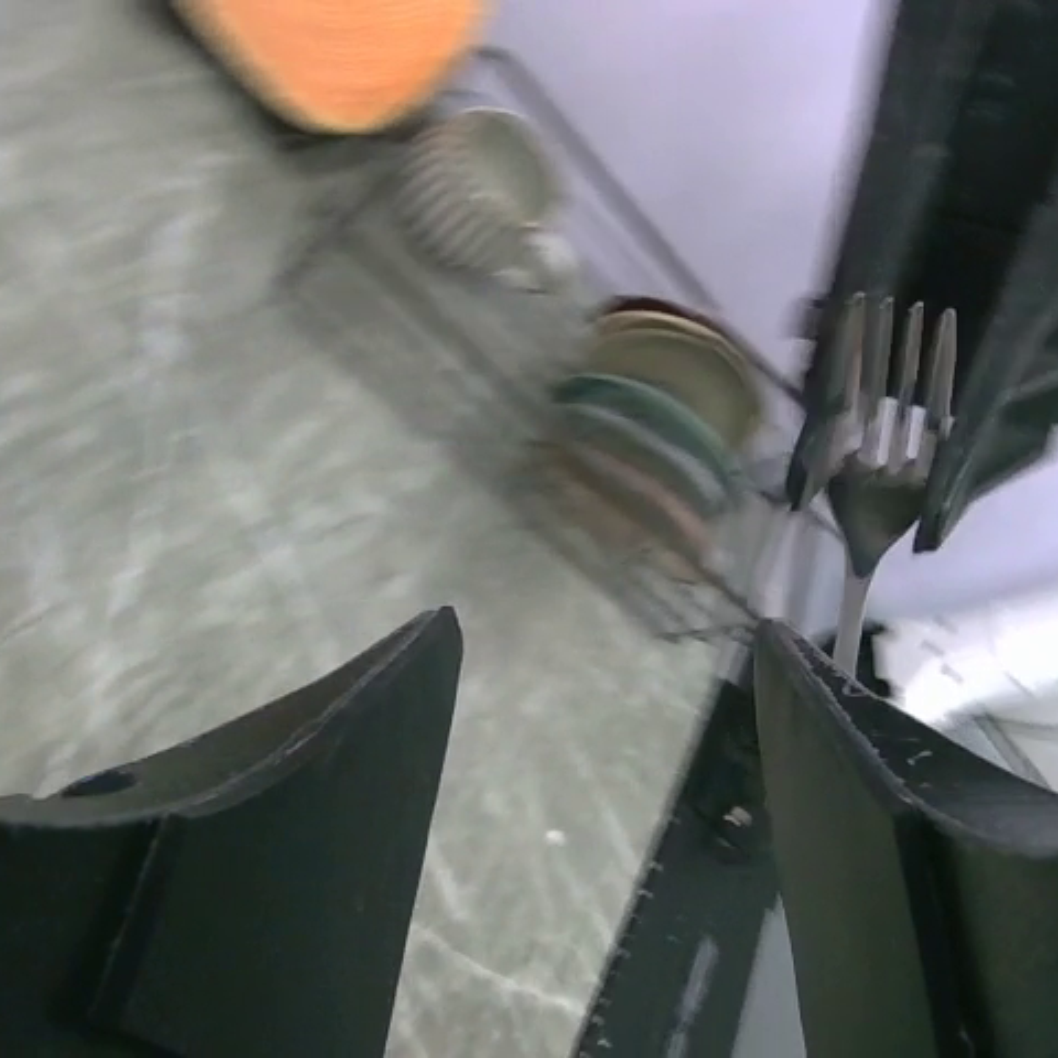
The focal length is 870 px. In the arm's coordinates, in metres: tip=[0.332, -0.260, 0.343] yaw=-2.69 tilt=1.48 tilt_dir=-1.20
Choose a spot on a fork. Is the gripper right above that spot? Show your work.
Fork: at (887, 419)
Going straight down, the gripper lands at: (85, 885)
Gap right in the image ≈ 0.047 m
Gap up in the image ≈ 0.055 m
Image right, in the arm's axes = (cos(yaw), sin(yaw)) = (cos(-2.69), sin(-2.69)) = (-0.900, -0.436)
Image up, in the arm's axes = (-sin(yaw), cos(yaw)) = (0.436, -0.900)
Move = gap right × image right + gap up × image up = 0.047 × (-0.900, -0.436) + 0.055 × (0.436, -0.900) = (-0.018, -0.070) m
New position = tip + move = (0.332, -0.260) + (-0.018, -0.070) = (0.314, -0.330) m
Length of the move = √((-0.018)² + (-0.070)²) = 0.072 m
Lined up (within 0.02 m)? 0.072 ≥ 0.02, so no
